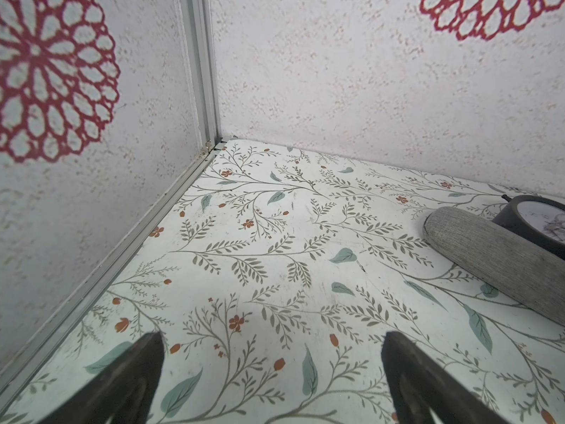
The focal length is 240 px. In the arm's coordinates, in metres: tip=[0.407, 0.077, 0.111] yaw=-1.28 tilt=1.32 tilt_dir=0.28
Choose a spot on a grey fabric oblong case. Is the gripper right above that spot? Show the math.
Grey fabric oblong case: at (522, 279)
Where the gripper would land: (275, 409)
Gap right in the image ≈ 0.230 m
Gap up in the image ≈ 0.087 m
Image right, in the arm's axes = (cos(yaw), sin(yaw)) = (cos(-1.28), sin(-1.28)) = (0.287, -0.958)
Image up, in the arm's axes = (-sin(yaw), cos(yaw)) = (0.958, 0.287)
Move = gap right × image right + gap up × image up = 0.230 × (0.287, -0.958) + 0.087 × (0.958, 0.287) = (0.149, -0.195) m
New position = tip + move = (0.407, 0.077) + (0.149, -0.195) = (0.556, -0.118) m
Distance to move = √(0.149² + (-0.195)²) = 0.245 m
Lined up (within 0.02 m)? 0.245 ≥ 0.02, so no
